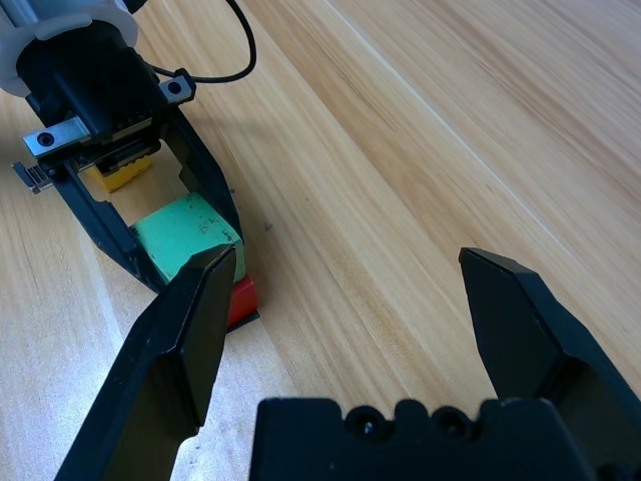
1. Quick one: depth of the red block at column 241, row 301 in cm? Number only.
23.8
2. quick q: the spot at column 536, row 354 farther from cam than the spot at column 57, row 374? Write 1 for yes and 0 for no.
0
3. Estimate how far from the lens the spot at column 593, row 106 is. I need it in cm. Number only.
36.7
4. Of the spot at column 175, row 188 and the spot at column 131, row 347, which has the smaller depth?
spot at column 131, row 347
5. What's the range from the camera to the spot at column 439, row 87 in cm? Number only.
37.5
6. How far away from the viewer does the spot at column 181, row 27 sit in cm? Number only.
40.4
7. Straight-line distance, the spot at column 175, row 188 to the spot at column 181, row 27 in cm? Number only.
20.6
